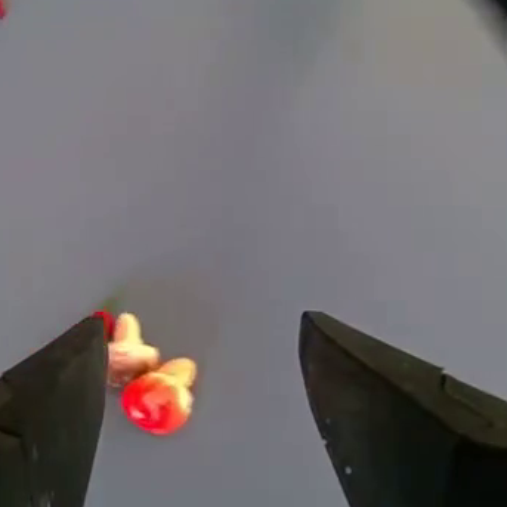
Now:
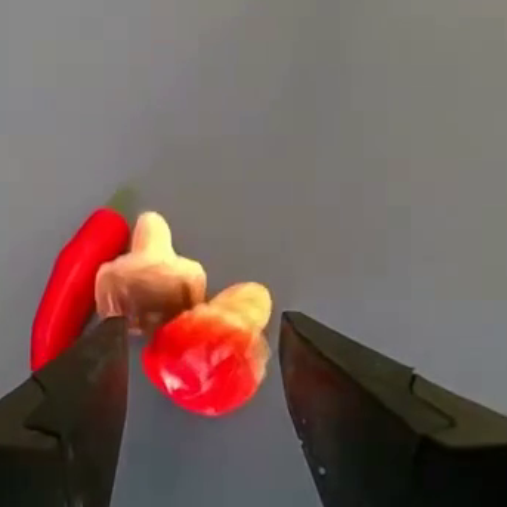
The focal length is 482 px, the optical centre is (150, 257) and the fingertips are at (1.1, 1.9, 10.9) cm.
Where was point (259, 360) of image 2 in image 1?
[186, 403]
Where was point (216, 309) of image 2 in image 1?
[161, 373]
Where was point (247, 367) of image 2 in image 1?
[179, 406]
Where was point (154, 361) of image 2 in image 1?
[124, 401]
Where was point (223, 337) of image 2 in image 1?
[165, 389]
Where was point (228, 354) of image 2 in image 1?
[168, 398]
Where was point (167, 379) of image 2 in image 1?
[133, 411]
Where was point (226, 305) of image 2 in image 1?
[167, 371]
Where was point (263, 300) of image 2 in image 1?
[190, 369]
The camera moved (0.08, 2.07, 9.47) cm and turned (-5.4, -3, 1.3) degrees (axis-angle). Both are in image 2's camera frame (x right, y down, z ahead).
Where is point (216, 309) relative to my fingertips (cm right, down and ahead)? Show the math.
In image 1: (161, 373)
Lens distortion: small
Without the rotation = (161, 373) rotated by (5.4, 3, -1.3) degrees = (188, 326)
Parallax in x = 188 − 216 = -28 px
Pixels from centre = 188 − 150 = 38 px
Depth = (focal length × move right − pixels from centre × move ahead) ÷ parallax = (482 × 0.08 − 38 × 9.47) ÷ (-28) = (38.56 − 359.86) ÷ (-28) = -321.3 ÷ (-28) = 11.5 cm
Right of the camera = (x − centre x) × depth ÷ focal length = (216 − 150) × 11.5 ÷ 482 = 1.6 cm
Down from the camera = (y − centre y) × depth ÷ focal length = (309 − 257) × 11.5 ÷ 482 = 1.2 cm
Offset = (right, down, depth) − fingertips = (1.6, 1.2, 11.5) − (1.1, 1.9, 10.9) = (0.5, -0.7, 0.6) cm
Would closing now pinch that exact spot? maybe
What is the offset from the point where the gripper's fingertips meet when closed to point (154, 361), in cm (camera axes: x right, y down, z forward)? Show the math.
In image 1: (124, 401)
Lens distortion: small
Without the rotation = (124, 401) rotated by (5.4, 3, -1.3) degrees = (152, 353)
Parallax in y = 353 − 361 = -8 px, too small to triangulate
Depth by eye ≈ 10.9 cm
Right of the camera = (x − centre x) × depth ÷ focal length = (154 − 150) × 10.9 ÷ 482 = 0.1 cm
Down from the camera = (y − centre y) × depth ÷ focal length = (361 − 257) × 10.9 ÷ 482 = 2.4 cm
Offset = (right, down, depth) − fingertips = (0.1, 2.4, 10.9) − (1.1, 1.9, 10.9) = (-1.0, 0.5, 0.0) cm
Would closing now pinch that exact spot? yes
